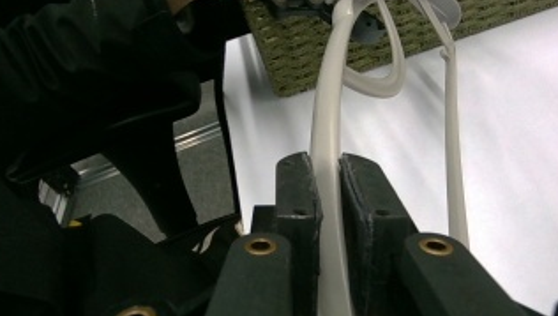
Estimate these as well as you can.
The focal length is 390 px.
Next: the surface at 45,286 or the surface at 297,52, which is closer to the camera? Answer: Comparing how far the surface at 45,286 and the surface at 297,52 are from the camera, the nearer is the surface at 45,286.
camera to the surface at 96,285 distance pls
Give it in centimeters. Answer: From where the picture was taken, the surface at 96,285 is about 32.4 cm away.
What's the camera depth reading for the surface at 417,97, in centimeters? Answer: The surface at 417,97 has a depth from the camera of 36.2 cm.
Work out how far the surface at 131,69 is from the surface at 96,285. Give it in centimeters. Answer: The surface at 131,69 and the surface at 96,285 are 20.2 cm apart.
